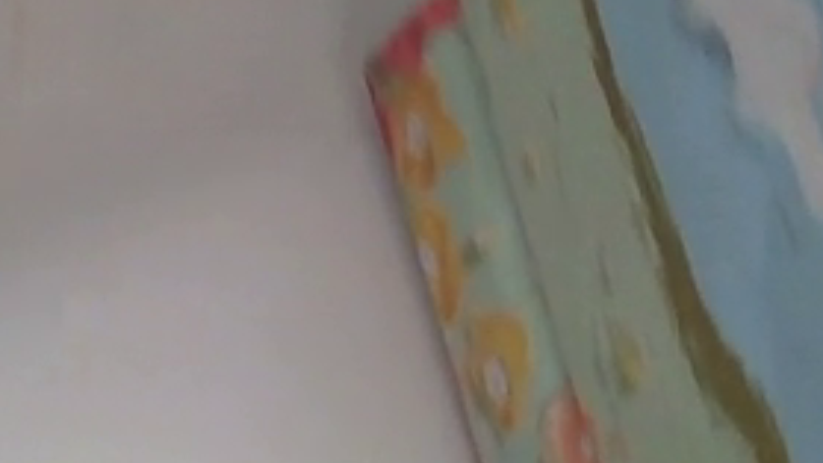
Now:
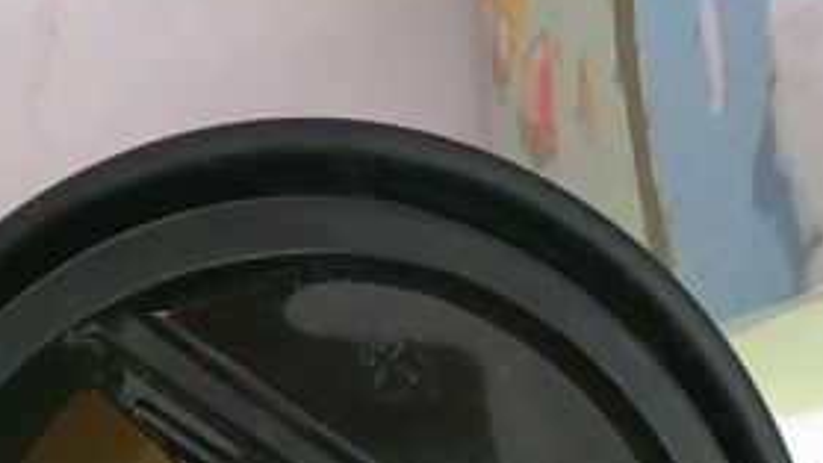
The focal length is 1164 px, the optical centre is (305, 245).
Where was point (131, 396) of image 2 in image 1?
moved
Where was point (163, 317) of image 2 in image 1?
moved
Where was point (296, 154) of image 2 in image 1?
moved
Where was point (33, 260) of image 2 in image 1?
moved
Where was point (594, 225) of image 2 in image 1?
moved
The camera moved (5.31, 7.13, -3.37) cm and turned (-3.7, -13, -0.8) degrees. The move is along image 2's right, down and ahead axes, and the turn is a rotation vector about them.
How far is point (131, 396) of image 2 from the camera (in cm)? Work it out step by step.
Same point in image 1: it moved, so can't triangulate
Depth ~ 8.9 cm
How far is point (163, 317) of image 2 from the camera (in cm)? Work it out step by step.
Same point in image 1: it moved, so can't triangulate
Depth ~ 9.1 cm
